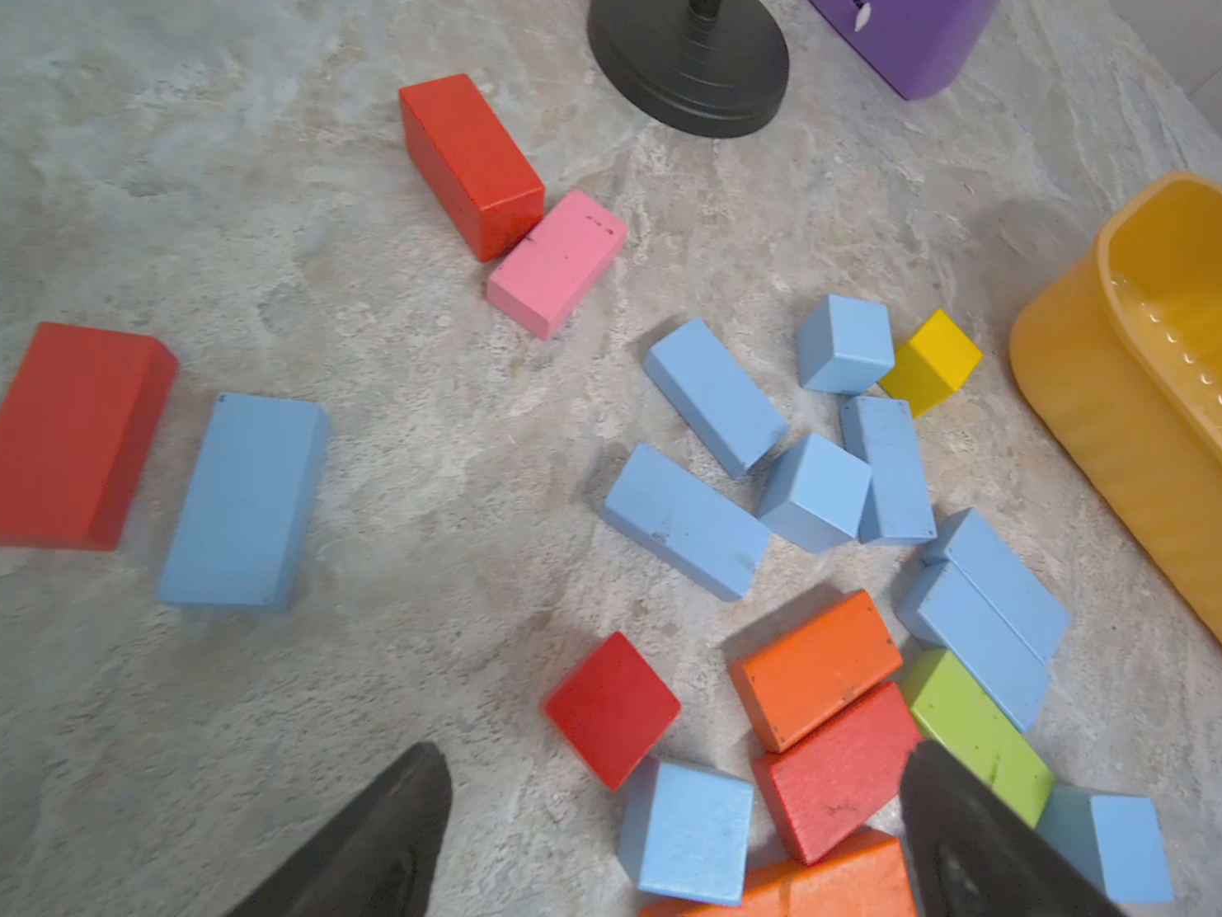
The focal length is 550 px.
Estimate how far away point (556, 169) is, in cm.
24.8
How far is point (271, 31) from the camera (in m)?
0.230
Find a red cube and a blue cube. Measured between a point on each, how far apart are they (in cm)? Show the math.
Red cube: at (613, 708), depth ≈ 15.5 cm
Blue cube: at (687, 828), depth ≈ 15.2 cm
Offset across the image ≈ 3.6 cm
Depth offset = 15.5 - 15.2 = 0.3 cm
Total distance = sqrt(offset across the image^2 + depth offset^2) = sqrt(3.6^2 + 0.3^2) = 3.6 cm
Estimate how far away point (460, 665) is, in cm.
17.3
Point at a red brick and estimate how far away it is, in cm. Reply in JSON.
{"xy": [64, 432], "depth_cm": 15.2}
